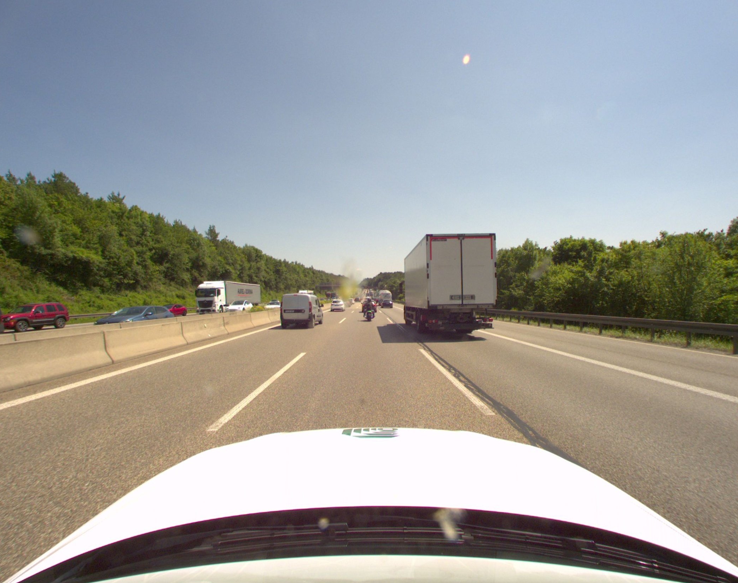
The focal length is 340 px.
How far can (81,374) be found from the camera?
7.24m

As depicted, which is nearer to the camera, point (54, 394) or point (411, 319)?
point (54, 394)

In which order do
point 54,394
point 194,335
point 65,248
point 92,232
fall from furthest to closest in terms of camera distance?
point 92,232, point 65,248, point 194,335, point 54,394

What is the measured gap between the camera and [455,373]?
6.89 m

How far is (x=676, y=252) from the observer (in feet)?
63.9

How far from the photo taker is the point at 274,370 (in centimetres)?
741

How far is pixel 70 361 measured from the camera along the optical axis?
730 centimetres

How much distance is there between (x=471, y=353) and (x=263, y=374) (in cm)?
566

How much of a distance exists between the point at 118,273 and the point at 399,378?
51962 mm

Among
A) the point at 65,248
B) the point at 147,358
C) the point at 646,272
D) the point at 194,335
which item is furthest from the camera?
the point at 65,248

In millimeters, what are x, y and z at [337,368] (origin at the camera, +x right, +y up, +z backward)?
(-692, -1694, -7530)

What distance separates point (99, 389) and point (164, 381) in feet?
3.27

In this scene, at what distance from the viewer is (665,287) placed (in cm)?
2014

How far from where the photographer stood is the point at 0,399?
5.40m

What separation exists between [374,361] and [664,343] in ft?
32.7

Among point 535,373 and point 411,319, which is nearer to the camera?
point 535,373

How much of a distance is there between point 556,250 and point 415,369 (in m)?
41.3

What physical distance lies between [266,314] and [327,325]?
168 inches

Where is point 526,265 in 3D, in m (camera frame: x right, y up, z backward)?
(16.49, 2.65, -36.21)

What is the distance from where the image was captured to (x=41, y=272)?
36.5 meters

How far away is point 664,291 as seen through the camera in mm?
20297

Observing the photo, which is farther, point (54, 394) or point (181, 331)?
point (181, 331)

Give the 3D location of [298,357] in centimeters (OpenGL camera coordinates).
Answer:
(-188, -174, -911)
